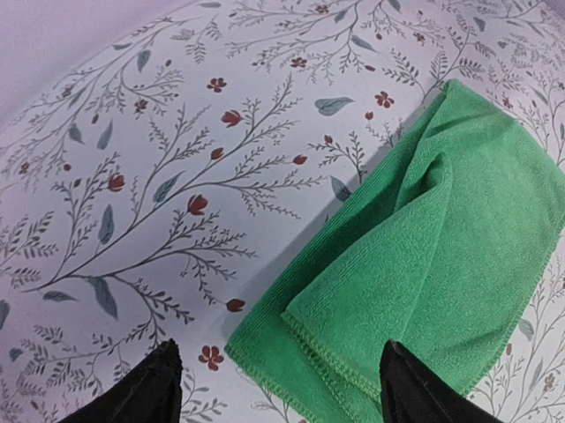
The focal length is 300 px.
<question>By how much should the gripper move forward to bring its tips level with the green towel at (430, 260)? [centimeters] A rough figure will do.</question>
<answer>Roughly 7 cm ahead of the tips.</answer>
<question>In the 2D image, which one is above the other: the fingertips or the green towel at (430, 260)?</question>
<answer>The green towel at (430, 260) appears above the fingertips in the 2D image.</answer>
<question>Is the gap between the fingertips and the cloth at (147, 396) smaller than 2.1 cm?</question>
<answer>Nope</answer>
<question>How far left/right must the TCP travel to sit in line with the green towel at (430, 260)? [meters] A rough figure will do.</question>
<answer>0.09 m right.</answer>
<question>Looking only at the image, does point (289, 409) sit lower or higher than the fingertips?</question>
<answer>Point (289, 409) is lower in the image.</answer>
